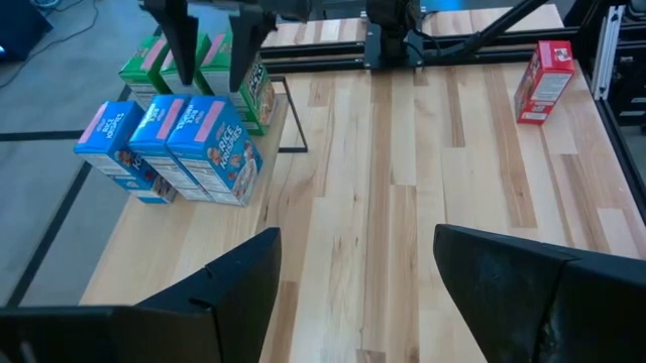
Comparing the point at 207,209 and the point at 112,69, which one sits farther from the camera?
the point at 112,69

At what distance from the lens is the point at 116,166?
353 millimetres

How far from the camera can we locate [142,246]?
403 millimetres

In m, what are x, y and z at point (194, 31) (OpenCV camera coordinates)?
(-0.138, -0.160, 0.339)

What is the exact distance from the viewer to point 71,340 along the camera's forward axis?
0.116 feet

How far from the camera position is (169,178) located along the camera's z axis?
1.252ft

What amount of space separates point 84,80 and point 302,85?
2.383 meters

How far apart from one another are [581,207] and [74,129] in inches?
101.08

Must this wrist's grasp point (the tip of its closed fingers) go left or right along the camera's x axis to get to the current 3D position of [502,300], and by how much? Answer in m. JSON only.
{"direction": "right", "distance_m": 0.028}

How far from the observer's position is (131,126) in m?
0.361

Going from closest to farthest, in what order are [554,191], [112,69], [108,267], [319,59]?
1. [108,267]
2. [554,191]
3. [319,59]
4. [112,69]

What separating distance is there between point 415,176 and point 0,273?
2070 mm

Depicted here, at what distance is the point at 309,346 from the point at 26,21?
3578 mm

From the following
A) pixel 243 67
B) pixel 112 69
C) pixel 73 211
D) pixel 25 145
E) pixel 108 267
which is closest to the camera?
pixel 243 67

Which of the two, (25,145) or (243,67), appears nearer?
(243,67)

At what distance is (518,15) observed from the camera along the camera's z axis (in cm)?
59.8

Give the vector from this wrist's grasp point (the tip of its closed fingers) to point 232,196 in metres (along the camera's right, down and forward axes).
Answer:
(-0.121, -0.005, 0.278)

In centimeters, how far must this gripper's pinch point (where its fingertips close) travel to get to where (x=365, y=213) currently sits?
43.9

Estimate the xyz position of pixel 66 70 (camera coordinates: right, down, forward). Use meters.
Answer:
(-1.953, -0.862, 2.428)

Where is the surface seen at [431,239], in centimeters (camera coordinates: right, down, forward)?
(16.3, 8.5, 50.4)

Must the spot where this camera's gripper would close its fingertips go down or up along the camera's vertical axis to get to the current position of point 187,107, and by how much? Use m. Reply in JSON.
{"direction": "up", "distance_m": 0.101}

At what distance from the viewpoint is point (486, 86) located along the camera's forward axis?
0.648 m

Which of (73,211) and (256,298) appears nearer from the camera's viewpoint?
(256,298)

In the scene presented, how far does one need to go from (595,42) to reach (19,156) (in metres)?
2.783

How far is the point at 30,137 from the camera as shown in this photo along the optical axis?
2.085m

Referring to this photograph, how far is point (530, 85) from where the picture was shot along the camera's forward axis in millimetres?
538

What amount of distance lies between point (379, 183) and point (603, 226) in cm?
33.4
